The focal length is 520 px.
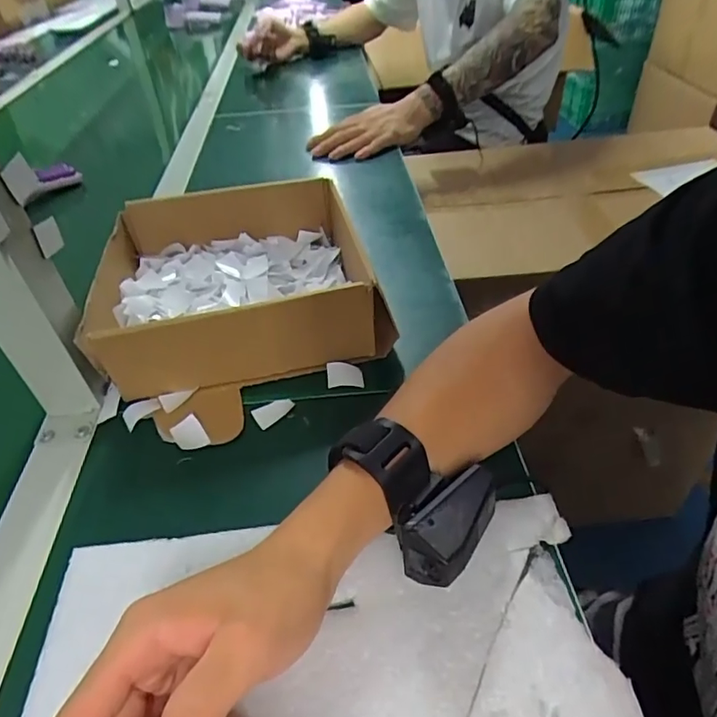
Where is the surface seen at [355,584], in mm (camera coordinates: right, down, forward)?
(-2, 123, 280)

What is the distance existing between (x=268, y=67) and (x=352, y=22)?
0.794ft

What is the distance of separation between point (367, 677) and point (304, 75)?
1152 millimetres

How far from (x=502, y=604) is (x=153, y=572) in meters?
0.191

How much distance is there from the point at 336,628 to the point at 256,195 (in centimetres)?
40.5

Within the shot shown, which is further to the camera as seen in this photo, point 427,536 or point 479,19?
point 479,19

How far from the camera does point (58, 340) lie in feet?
1.179

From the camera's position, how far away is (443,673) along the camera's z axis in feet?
0.800

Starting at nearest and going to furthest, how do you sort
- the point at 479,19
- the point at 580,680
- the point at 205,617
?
the point at 205,617, the point at 580,680, the point at 479,19

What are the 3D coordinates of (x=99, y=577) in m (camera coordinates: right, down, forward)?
(-0.143, 0.121, 0.285)

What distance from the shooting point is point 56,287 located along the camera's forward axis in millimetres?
366

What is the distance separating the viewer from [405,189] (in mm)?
659

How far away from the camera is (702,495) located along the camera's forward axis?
1.020m

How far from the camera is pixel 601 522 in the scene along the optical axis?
1.055 m

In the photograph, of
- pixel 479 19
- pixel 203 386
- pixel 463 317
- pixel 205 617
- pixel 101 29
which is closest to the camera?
pixel 205 617

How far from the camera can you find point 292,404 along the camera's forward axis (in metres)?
0.390

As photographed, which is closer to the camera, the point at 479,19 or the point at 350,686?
the point at 350,686

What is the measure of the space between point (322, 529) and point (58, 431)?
24.7 cm

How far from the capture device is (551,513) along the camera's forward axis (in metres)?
0.306

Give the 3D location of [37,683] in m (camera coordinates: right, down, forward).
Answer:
(-0.156, 0.158, 0.251)

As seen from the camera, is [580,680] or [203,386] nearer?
[580,680]

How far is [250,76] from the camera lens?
46.15 inches

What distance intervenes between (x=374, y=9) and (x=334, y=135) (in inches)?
25.36
